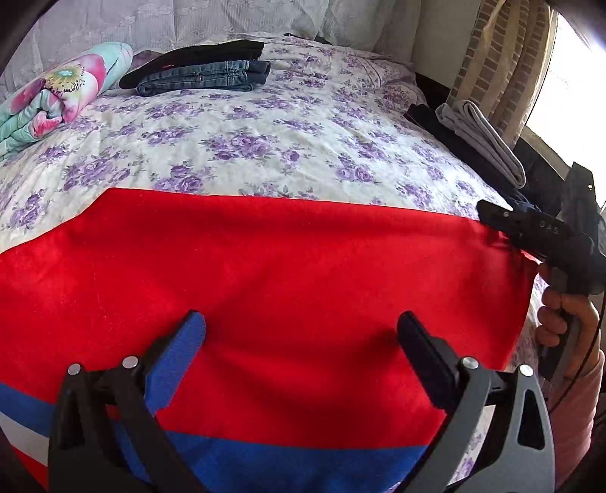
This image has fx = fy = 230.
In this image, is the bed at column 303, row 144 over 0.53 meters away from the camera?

no

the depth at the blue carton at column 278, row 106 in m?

no blue carton visible

